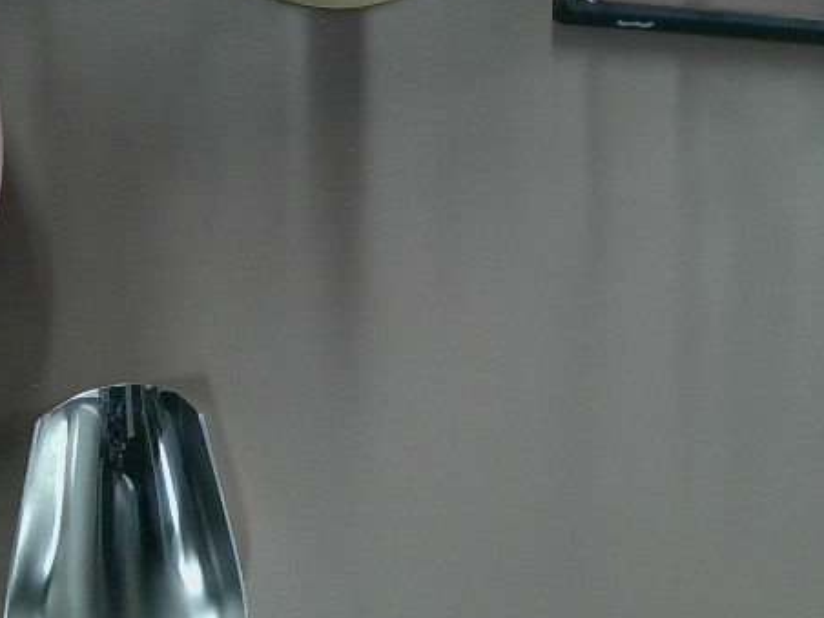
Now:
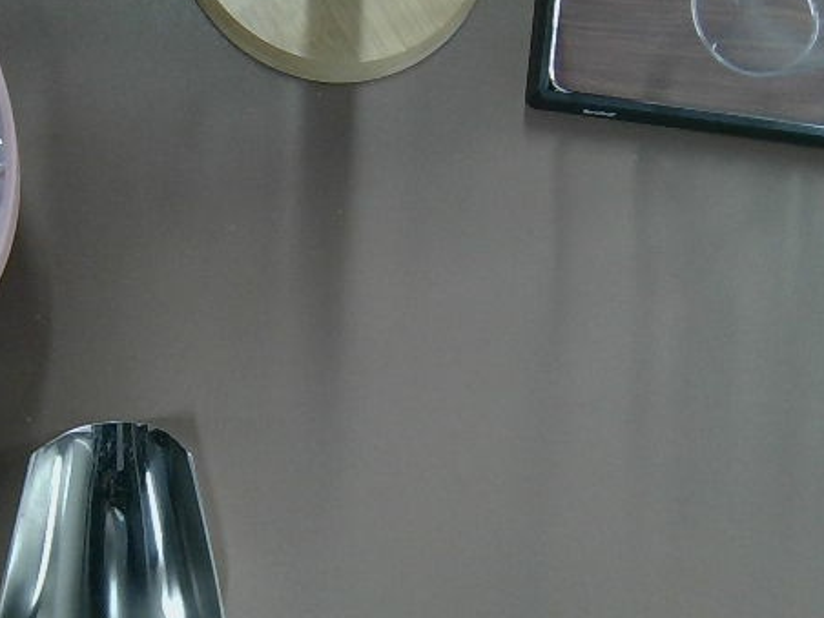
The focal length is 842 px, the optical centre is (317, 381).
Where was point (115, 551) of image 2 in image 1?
[127, 520]
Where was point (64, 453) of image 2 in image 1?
[70, 418]
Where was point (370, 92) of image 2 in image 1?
[381, 15]
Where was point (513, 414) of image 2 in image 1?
[548, 361]
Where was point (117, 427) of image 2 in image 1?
[125, 390]
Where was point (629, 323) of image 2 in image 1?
[675, 256]
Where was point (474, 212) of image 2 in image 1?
[500, 142]
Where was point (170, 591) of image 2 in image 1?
[187, 560]
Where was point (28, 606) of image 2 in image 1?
[40, 577]
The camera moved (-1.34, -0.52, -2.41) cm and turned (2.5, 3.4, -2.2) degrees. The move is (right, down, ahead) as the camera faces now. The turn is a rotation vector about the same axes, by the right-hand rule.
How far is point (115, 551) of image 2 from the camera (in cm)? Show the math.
Same point in image 1: (127, 520)
Lens distortion: small
Corrected for the turn = (127, 520) rotated by (-2.5, -3.4, 2.2) degrees = (66, 552)
Disparity in x = 66 - 115 = -49 px
Pixels from centre = 66 - 317 = -251 px
Depth = (focal length * move right - pixels from centre * move ahead) / disparity = (842 * (-1.34) - (-251) * (-2.41)) / (-49) = (-1128.28 - 604.91) / (-49) = -1733.19 / (-49) = 35.4 cm
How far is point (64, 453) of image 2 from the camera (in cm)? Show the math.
Same point in image 1: (70, 418)
Lens distortion: small
Corrected for the turn = (70, 418) rotated by (-2.5, -3.4, 2.2) degrees = (12, 445)
Disparity in x = 12 - 64 = -52 px
Pixels from centre = 12 - 317 = -305 px
Depth = (focal length * move right - pixels from centre * move ahead) / disparity = (842 * (-1.34) - (-305) * (-2.41)) / (-52) = (-1128.28 - 735.05) / (-52) = -1863.33 / (-52) = 35.8 cm
